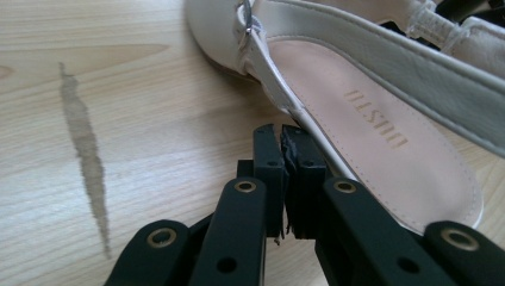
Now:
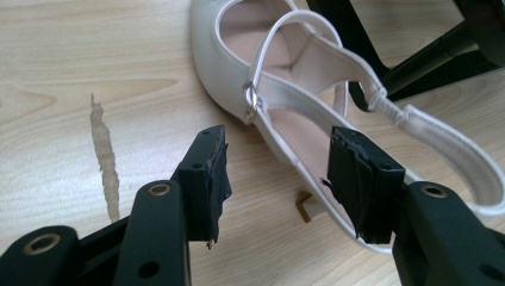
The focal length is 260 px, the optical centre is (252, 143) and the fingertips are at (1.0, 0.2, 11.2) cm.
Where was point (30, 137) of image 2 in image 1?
out of view
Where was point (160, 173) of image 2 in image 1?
[156, 156]
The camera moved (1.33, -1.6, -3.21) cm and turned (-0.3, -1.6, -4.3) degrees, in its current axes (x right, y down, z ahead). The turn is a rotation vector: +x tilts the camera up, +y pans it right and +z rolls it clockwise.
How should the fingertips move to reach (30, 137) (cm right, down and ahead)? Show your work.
In image 1: out of view, so can't triangulate
Depth by eye ≈ 14.3 cm
Right of the camera ≈ -12.4 cm
Down from the camera ≈ -0.3 cm
From the fingertips = (right, down, depth) - fingertips = (-12.4, -0.3, 14.3) - (1.0, 0.2, 11.2) = (-13.4, -0.5, 3.1) cm
Would closing now pinch that exact spot? no
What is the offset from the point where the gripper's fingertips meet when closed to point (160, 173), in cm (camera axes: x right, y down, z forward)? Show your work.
In image 1: (156, 156)
Lens distortion: small
Without the rotation = (156, 156) rotated by (0.3, 1.6, 4.3) degrees = (164, 148)
Shift in y = 148 - 173 = -25 px
Pixels from centre = 148 - 143 = 5 px
Depth = (focal length × move down - pixels from centre × move ahead) / shift = (260 × (-1.6) - 5 × (-3.21)) / (-25) = (-416 - (-16.05)) / (-25) = -399.95 / (-25) = 16.0 cm
Right of the camera = (x - centre x) × depth / focal length = (160 - 252) × 16.0 / 260 = -5.7 cm
Down from the camera = (y - centre y) × depth / focal length = (173 - 143) × 16.0 / 260 = 1.8 cm
From the fingertips = (right, down, depth) - fingertips = (-5.7, 1.8, 16.0) - (1.0, 0.2, 11.2) = (-6.7, 1.6, 4.8) cm
Would closing now pinch that exact spot? no
